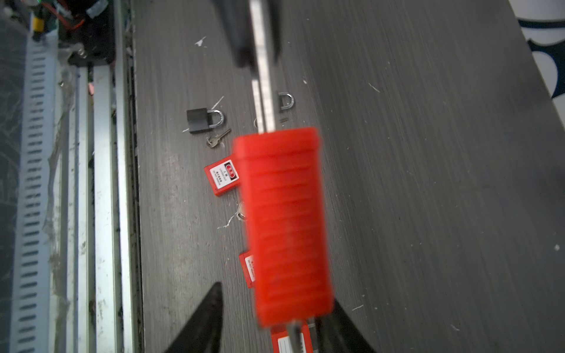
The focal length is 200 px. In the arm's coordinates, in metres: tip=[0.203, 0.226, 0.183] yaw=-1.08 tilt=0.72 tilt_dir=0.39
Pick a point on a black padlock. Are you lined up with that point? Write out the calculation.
Black padlock: at (197, 115)
Going straight down, the gripper lands at: (256, 252)
Error right in the image ≈ -0.086 m
Error up in the image ≈ 0.175 m
Image right, in the arm's axes = (cos(yaw), sin(yaw)) = (cos(-1.08), sin(-1.08)) = (0.471, -0.882)
Image up, in the arm's axes = (-sin(yaw), cos(yaw)) = (0.882, 0.471)
Move = error right × image right + error up × image up = -0.086 × (0.471, -0.882) + 0.175 × (0.882, 0.471) = (0.114, 0.158) m
Target = tip + move = (0.203, 0.226) + (0.114, 0.158) = (0.317, 0.384) m
Length of the move = √(0.114² + 0.158²) = 0.195 m
Lined up (within 0.02 m)? 0.195 ≥ 0.02, so no
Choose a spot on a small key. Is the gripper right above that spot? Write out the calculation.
Small key: at (212, 141)
Going straight down, the gripper lands at: (256, 252)
Error right in the image ≈ -0.065 m
Error up in the image ≈ 0.145 m
Image right, in the arm's axes = (cos(yaw), sin(yaw)) = (cos(-1.08), sin(-1.08)) = (0.471, -0.882)
Image up, in the arm's axes = (-sin(yaw), cos(yaw)) = (0.882, 0.471)
Move = error right × image right + error up × image up = -0.065 × (0.471, -0.882) + 0.145 × (0.882, 0.471) = (0.097, 0.126) m
Target = tip + move = (0.203, 0.226) + (0.097, 0.126) = (0.300, 0.352) m
Length of the move = √(0.097² + 0.126²) = 0.159 m
Lined up (within 0.02 m)? 0.159 ≥ 0.02, so no
